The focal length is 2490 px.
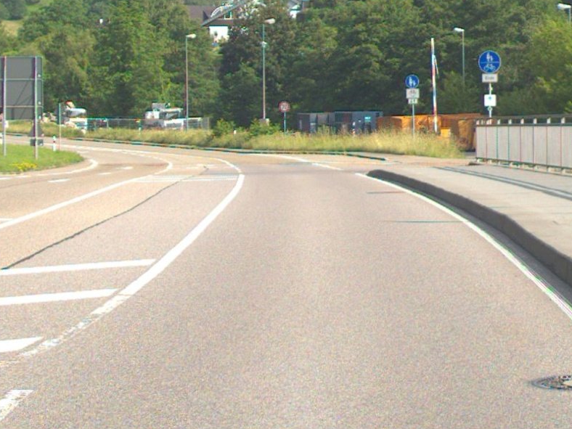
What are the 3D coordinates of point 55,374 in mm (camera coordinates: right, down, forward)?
(-1280, 880, 13916)

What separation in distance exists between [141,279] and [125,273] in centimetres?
110

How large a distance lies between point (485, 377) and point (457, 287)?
664cm

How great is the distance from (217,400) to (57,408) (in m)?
0.87

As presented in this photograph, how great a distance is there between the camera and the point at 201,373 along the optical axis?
46.1ft

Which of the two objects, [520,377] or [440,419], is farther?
[520,377]

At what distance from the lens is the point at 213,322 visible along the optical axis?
679 inches

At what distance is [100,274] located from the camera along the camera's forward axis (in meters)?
22.0

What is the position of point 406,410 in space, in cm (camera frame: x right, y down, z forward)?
(60, 96, 1232)

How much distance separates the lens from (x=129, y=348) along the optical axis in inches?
606

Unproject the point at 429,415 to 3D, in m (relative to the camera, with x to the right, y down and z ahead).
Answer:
(0.70, 0.98, 12.22)

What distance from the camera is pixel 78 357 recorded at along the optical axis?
14809mm

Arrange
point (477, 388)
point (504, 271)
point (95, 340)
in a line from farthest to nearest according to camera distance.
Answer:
point (504, 271) → point (95, 340) → point (477, 388)

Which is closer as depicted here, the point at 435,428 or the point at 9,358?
the point at 435,428

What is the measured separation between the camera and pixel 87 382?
13420 mm

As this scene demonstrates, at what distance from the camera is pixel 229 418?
11819 mm

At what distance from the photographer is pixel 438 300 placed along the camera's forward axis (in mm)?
19061

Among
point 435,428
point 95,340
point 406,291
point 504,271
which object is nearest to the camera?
point 435,428

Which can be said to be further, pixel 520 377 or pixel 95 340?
pixel 95 340

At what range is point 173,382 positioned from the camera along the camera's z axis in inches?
528

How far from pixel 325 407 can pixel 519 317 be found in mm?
5253

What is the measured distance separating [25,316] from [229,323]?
151 cm

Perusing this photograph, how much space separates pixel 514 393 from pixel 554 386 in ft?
1.37
